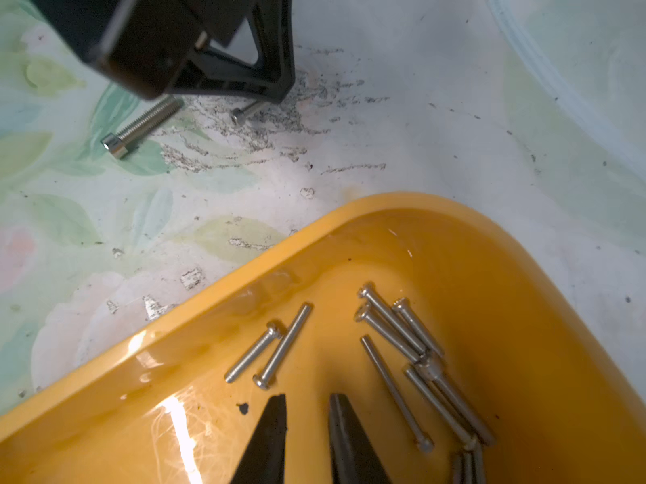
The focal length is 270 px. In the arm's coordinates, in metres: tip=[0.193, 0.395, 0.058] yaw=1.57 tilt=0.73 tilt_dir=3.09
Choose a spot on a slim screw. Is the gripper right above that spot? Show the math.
Slim screw: pixel (263, 378)
Going straight down, the gripper lands at: (298, 383)
Gap right in the image ≈ -0.018 m
Gap up in the image ≈ 0.002 m
Image right, in the arm's axes = (cos(yaw), sin(yaw)) = (cos(1.57), sin(1.57)) = (0.001, 1.000)
Image up, in the arm's axes = (-sin(yaw), cos(yaw)) = (-1.000, 0.001)
Move = gap right × image right + gap up × image up = -0.018 × (0.001, 1.000) + 0.002 × (-1.000, 0.001) = (-0.002, -0.018) m
Target = tip + move = (0.193, 0.395) + (-0.002, -0.018) = (0.191, 0.377) m
Length of the move = √((-0.002)² + (-0.018)²) = 0.018 m
Lined up (within 0.02 m)? 0.018 < 0.02, so yes
